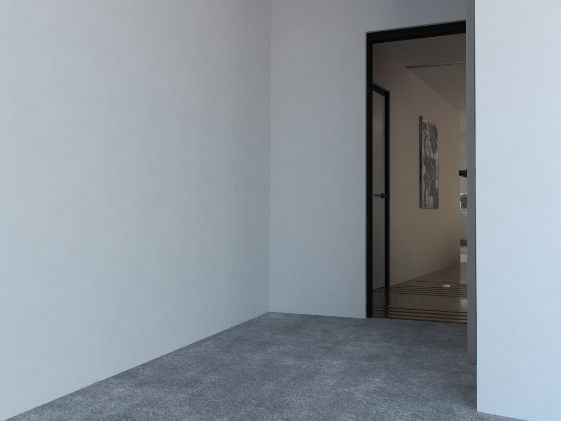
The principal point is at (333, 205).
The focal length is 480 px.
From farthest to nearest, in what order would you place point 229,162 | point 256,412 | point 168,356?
point 229,162, point 168,356, point 256,412

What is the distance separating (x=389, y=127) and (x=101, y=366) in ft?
12.4

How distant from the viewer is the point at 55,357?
1917 millimetres

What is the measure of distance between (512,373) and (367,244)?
1838 millimetres

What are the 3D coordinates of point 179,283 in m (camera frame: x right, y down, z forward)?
(-0.85, 0.43, 2.68)

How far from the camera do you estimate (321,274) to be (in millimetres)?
3603

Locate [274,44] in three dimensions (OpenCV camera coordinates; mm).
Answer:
(-459, -1265, 3775)

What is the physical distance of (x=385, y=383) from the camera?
212 cm

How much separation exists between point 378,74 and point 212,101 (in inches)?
93.2

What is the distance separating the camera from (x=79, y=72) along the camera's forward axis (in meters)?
2.04

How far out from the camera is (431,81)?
20.5ft

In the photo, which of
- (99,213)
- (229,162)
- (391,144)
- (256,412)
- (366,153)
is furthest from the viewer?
(391,144)

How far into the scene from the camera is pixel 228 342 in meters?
2.79

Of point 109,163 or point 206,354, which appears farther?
point 206,354

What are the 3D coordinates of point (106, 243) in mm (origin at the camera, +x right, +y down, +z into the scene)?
(-1024, 169, 2173)

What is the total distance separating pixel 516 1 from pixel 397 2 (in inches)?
72.4

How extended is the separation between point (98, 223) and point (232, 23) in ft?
5.70

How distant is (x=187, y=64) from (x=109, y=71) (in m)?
0.61

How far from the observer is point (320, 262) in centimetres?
361

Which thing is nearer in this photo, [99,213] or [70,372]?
[70,372]

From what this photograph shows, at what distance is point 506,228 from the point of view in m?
1.78

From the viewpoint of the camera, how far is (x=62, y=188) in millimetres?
1955

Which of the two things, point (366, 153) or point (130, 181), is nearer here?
point (130, 181)
